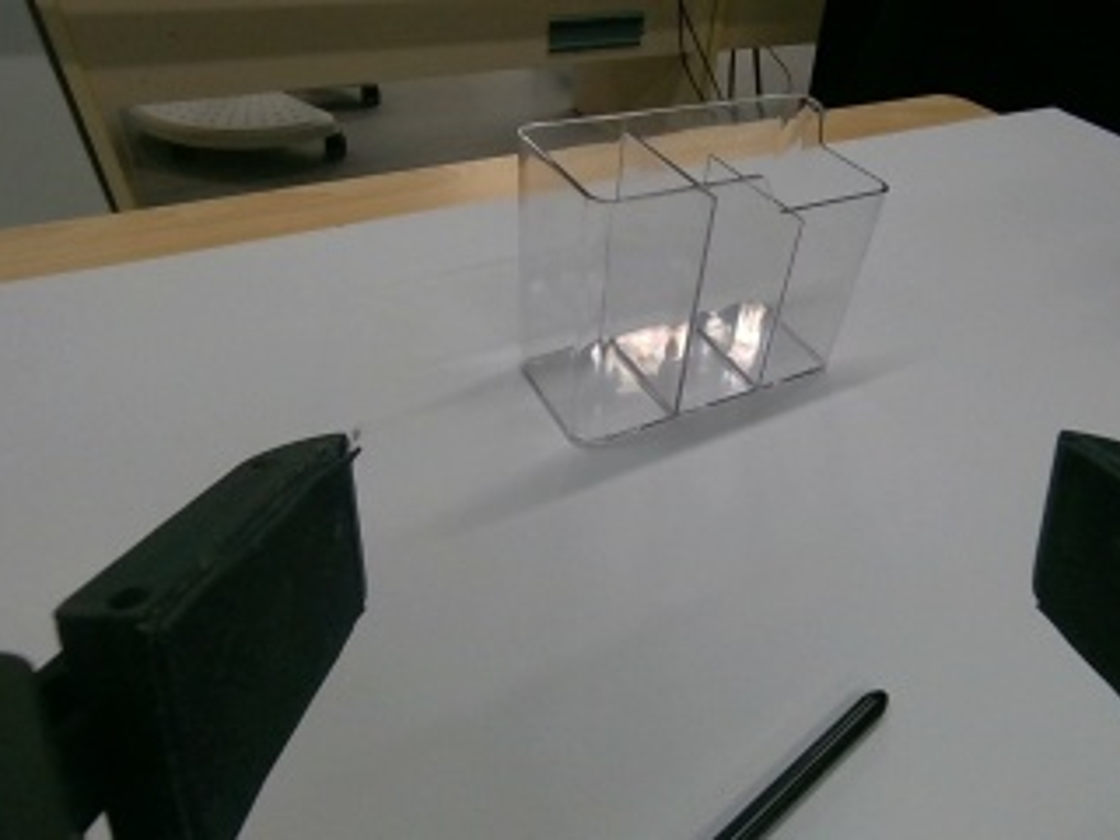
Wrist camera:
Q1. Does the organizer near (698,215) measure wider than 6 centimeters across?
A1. Yes.

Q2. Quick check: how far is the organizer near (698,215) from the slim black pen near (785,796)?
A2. 16.9 centimeters.

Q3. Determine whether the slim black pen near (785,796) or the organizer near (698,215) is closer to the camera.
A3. The slim black pen.

